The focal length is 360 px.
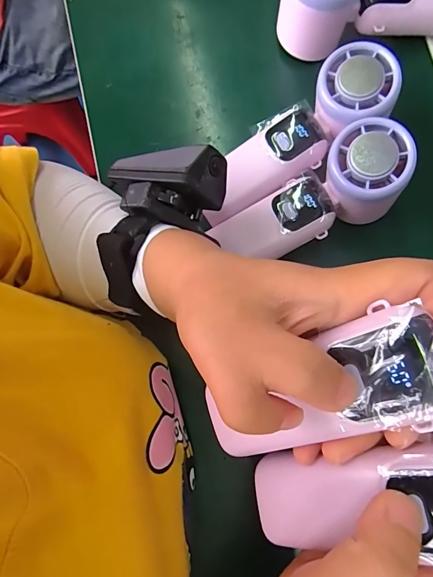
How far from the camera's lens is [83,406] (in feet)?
0.565

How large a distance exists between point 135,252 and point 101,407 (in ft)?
0.266

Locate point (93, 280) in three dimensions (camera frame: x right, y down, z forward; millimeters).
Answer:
(-77, -3, 242)

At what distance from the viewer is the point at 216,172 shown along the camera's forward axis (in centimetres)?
20.2

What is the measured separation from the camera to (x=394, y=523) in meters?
0.108

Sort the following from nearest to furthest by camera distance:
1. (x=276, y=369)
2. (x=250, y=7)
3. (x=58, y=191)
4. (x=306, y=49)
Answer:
(x=276, y=369)
(x=58, y=191)
(x=306, y=49)
(x=250, y=7)

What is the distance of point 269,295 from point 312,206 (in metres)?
0.140

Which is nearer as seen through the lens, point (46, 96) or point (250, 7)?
point (250, 7)

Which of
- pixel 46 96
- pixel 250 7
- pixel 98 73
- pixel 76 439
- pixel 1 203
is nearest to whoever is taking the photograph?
pixel 76 439

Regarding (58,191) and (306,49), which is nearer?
(58,191)

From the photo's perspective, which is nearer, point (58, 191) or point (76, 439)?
point (76, 439)

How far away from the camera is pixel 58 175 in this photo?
0.261 metres

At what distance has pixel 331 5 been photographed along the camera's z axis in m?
0.273

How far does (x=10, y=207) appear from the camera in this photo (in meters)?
0.227

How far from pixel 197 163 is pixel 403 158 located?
14.0cm

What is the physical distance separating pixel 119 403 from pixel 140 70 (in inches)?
11.78

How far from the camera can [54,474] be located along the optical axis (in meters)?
0.156

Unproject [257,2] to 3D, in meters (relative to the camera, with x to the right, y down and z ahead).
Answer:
(0.070, -0.447, 0.611)

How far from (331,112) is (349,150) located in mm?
38

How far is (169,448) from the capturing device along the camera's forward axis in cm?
20.0

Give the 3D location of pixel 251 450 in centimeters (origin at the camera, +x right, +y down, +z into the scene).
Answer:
(1.7, 7.6, 16.0)

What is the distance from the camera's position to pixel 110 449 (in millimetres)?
174
